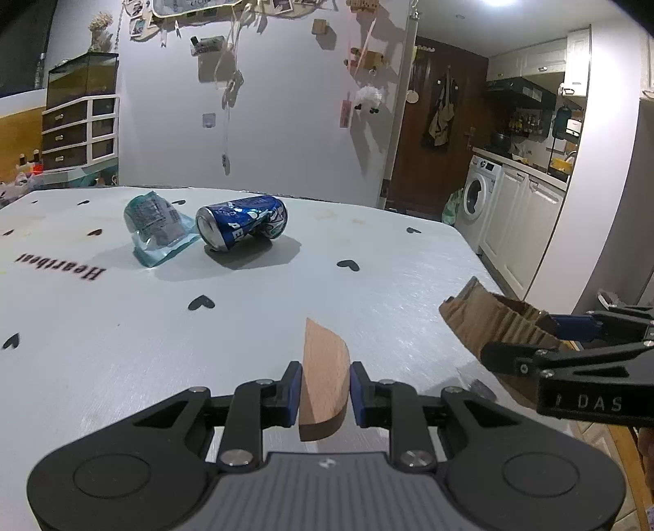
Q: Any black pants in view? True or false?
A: false
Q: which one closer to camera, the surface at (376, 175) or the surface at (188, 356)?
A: the surface at (188, 356)
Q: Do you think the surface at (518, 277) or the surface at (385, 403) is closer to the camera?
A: the surface at (385, 403)
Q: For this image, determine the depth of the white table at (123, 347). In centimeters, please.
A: 20.6 cm
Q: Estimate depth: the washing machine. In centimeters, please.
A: 232.9 cm
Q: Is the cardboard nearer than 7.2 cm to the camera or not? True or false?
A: false
